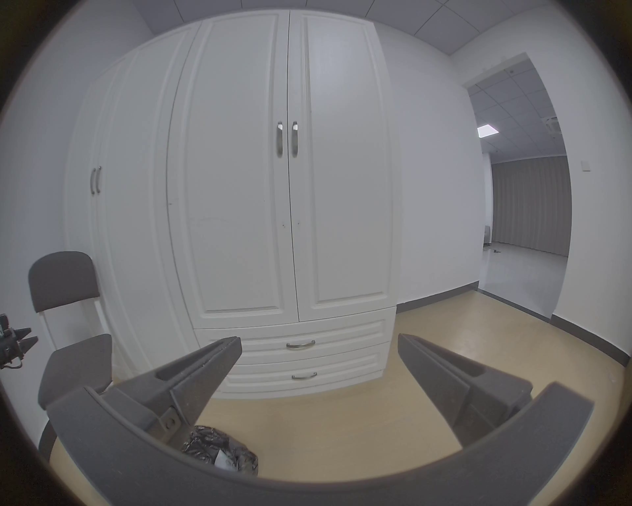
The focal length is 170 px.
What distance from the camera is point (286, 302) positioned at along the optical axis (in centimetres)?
55.5

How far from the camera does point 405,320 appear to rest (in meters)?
1.21

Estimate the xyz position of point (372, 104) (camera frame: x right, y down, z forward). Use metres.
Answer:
(0.198, -0.526, 0.465)

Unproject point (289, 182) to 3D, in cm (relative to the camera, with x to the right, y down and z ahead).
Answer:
(-8.0, -21.3, 48.2)

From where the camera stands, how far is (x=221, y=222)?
0.47 metres

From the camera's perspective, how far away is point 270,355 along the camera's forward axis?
0.59 m

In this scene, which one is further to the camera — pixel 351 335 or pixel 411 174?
pixel 411 174

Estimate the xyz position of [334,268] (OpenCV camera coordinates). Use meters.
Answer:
(0.062, 0.051, 0.562)

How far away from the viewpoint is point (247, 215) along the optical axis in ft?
1.57

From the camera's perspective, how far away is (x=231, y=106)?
0.40 metres

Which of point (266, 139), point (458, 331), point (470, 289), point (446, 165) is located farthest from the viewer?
point (470, 289)

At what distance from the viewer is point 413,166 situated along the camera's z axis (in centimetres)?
106.7

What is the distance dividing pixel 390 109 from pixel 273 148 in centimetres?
45.5

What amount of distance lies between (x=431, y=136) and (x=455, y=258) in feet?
3.58

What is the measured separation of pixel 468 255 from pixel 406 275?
0.84m

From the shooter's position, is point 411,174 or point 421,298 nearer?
point 411,174

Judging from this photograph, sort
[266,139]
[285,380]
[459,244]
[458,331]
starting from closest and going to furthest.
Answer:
[266,139] < [285,380] < [458,331] < [459,244]

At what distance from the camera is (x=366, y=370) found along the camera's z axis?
0.69 m

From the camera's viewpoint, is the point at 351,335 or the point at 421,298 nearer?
the point at 351,335

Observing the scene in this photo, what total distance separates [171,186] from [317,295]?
59.5 cm

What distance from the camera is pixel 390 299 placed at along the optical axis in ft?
2.07

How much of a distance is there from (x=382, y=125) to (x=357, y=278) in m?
0.55

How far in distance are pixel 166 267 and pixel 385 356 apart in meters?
0.96
